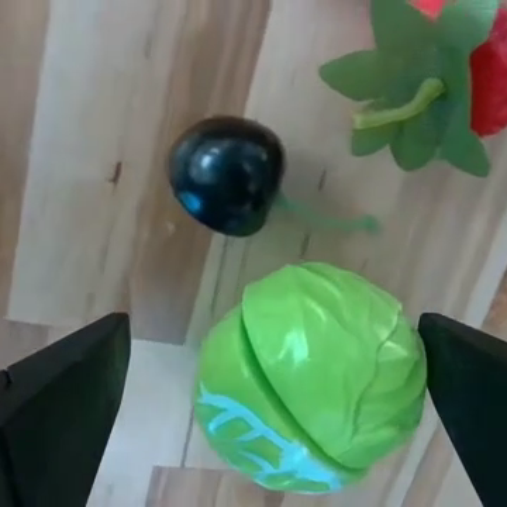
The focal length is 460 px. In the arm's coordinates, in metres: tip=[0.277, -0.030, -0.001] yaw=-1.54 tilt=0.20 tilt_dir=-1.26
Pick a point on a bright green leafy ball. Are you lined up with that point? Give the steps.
Bright green leafy ball: at (313, 368)
Where the gripper would land: (285, 337)
Gap right in the picture ≈ -0.001 m
Gap up in the picture ≈ 0.005 m, ignoring height (the point only appears below the landing spot because of the viewpoint)
Picture right, in the arm's axes = (cos(yaw), sin(yaw)) = (cos(-1.54), sin(-1.54)) = (0.031, -1.000)
Picture up, in the arm's axes = (-sin(yaw), cos(yaw)) = (1.000, 0.031)
Move = gap right × picture right + gap up × picture up = -0.001 × (0.031, -1.000) + 0.005 × (1.000, 0.031) = (0.005, 0.001) m
New position = tip + move = (0.277, -0.030) + (0.005, 0.001) = (0.282, -0.029) m
Distance to move = √(0.005² + 0.001²) = 0.005 m
Lined up (within 0.02 m)? 0.005 < 0.02, so yes
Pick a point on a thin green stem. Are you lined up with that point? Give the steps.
Thin green stem: at (369, 119)
Where the gripper would land: (285, 337)
Gap right in the picture ≈ 0.011 m
Gap up in the picture ≈ 0.050 m
Picture right, in the arm's axes = (cos(yaw), sin(yaw)) = (cos(-1.54), sin(-1.54)) = (0.031, -1.000)
Picture up, in the arm's axes = (-sin(yaw), cos(yaw)) = (1.000, 0.031)
Move = gap right × picture right + gap up × picture up = 0.011 × (0.031, -1.000) + 0.050 × (1.000, 0.031) = (0.050, -0.009) m
New position = tip + move = (0.277, -0.030) + (0.050, -0.009) = (0.327, -0.039) m
Distance to move = √(0.050² + (-0.009)²) = 0.051 m
Lined up (within 0.02 m)? 0.051 ≥ 0.02, so no
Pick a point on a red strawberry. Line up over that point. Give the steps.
Red strawberry: at (503, 58)
Where the gripper would land: (285, 337)
Gap right in the picture ≈ 0.034 m
Gap up in the picture ≈ 0.060 m
Picture right, in the arm's axes = (cos(yaw), sin(yaw)) = (cos(-1.54), sin(-1.54)) = (0.031, -1.000)
Picture up, in the arm's axes = (-sin(yaw), cos(yaw)) = (1.000, 0.031)
Move = gap right × picture right + gap up × picture up = 0.034 × (0.031, -1.000) + 0.060 × (1.000, 0.031) = (0.061, -0.032) m
New position = tip + move = (0.277, -0.030) + (0.061, -0.032) = (0.338, -0.062) m
Distance to move = √(0.061² + (-0.032)²) = 0.069 m
Lined up before the move (within 0.02 m)? 0.069 ≥ 0.02, so no
